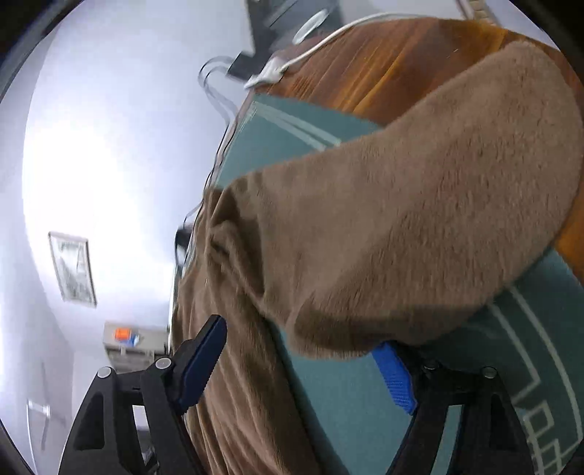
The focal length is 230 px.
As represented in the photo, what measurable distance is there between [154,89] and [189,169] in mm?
879

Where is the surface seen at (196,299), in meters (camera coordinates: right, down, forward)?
(-0.223, 0.097, 0.466)

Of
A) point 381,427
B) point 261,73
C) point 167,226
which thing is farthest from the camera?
point 167,226

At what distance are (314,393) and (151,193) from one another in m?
2.310

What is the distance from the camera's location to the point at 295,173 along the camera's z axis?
0.664 ft

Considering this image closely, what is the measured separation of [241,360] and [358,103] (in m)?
0.266

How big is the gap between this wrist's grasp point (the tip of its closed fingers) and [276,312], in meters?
0.067

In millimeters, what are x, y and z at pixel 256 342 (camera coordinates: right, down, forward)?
(-38, 82, 201)

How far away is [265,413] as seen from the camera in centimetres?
15.6

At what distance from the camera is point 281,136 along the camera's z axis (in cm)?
28.2

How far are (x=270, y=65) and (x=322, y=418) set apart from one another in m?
0.572

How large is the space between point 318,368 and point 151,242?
8.476 feet

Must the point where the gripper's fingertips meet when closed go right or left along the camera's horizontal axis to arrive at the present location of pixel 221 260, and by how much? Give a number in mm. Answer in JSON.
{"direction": "left", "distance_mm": 97}

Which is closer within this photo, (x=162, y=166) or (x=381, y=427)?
(x=381, y=427)

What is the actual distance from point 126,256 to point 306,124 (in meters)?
2.753

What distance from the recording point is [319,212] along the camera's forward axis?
171 millimetres

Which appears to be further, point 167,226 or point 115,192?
point 167,226

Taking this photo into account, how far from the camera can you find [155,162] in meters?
1.651

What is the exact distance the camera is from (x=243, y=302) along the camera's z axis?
0.232m

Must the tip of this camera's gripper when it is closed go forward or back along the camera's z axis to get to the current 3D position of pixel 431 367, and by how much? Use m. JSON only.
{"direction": "back", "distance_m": 0.062}

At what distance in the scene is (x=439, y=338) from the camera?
0.090 m

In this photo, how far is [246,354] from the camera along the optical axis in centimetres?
19.8

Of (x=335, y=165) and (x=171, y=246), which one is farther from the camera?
(x=171, y=246)

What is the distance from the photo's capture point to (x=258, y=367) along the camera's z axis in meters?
0.187

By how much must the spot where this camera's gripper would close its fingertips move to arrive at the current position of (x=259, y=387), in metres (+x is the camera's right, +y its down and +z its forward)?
(-0.033, 0.080, 0.045)

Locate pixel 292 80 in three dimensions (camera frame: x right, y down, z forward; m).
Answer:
(-0.007, -0.308, 0.307)

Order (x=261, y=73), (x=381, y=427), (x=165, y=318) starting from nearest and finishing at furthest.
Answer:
(x=381, y=427) → (x=261, y=73) → (x=165, y=318)
